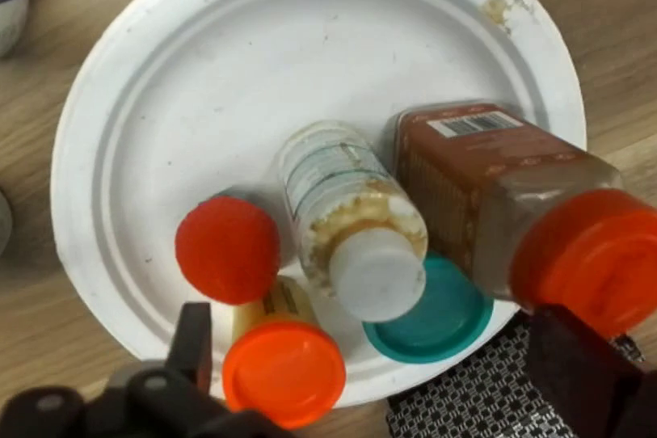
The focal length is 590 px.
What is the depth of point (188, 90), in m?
0.23
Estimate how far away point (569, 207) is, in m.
0.15
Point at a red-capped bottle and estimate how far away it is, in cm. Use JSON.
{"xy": [516, 194], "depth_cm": 16.6}
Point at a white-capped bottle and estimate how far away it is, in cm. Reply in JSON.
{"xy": [354, 219], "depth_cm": 17.6}
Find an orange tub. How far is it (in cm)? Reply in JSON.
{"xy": [283, 371], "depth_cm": 23.9}
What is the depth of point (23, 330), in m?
0.29
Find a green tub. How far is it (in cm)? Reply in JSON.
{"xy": [435, 318], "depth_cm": 23.1}
